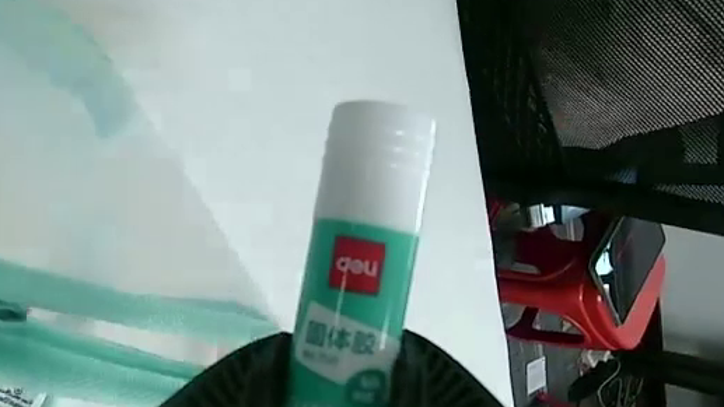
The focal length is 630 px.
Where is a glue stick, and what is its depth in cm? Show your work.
Position in the image: (378, 150)
Opposite edges: (294, 332), (397, 350)
Apparent span = sqrt((397 - 294)**2 + (350 - 332)**2) = 105 px
Real span ~ 2.2 cm
Distance = focal length * real span / apparent span = 630 * 2.2 / 105 = 13.2 cm
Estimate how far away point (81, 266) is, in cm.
32.0
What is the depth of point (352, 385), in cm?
12.7
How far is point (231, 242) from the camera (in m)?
0.378
